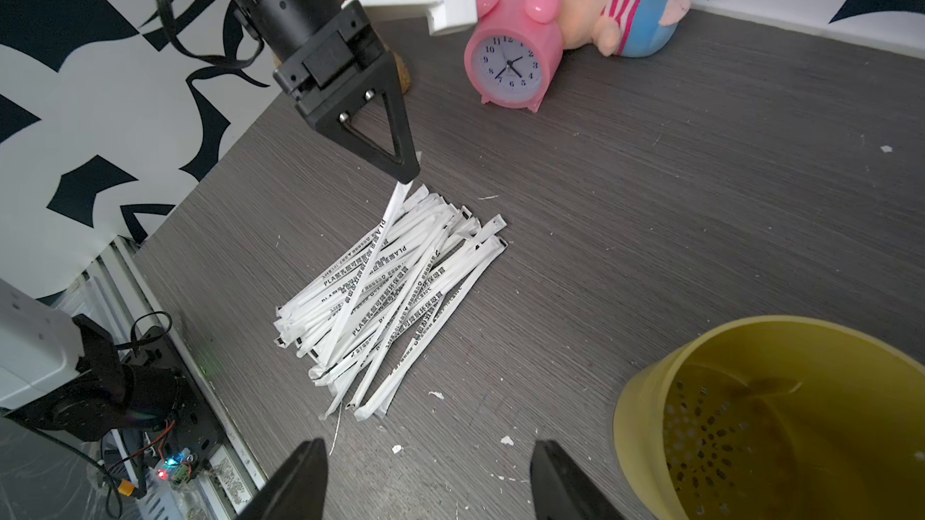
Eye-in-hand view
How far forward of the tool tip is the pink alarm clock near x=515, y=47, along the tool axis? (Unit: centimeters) approximately 36.0 centimeters
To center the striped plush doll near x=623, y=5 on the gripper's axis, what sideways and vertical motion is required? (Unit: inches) right: 7.7 inches and up: 6.0 inches
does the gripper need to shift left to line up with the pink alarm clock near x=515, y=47 nope
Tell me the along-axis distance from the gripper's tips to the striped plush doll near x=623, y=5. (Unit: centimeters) approximately 37.2 centimeters
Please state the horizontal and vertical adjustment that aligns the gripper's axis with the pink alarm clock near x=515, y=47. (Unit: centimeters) right: 8.3 centimeters and up: 11.5 centimeters
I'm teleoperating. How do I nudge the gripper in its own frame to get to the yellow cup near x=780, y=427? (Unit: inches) right: 9.7 inches, down: 4.7 inches and forward: 4.3 inches
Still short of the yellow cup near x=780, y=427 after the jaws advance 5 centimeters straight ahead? yep
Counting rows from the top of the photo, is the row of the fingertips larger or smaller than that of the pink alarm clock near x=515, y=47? larger
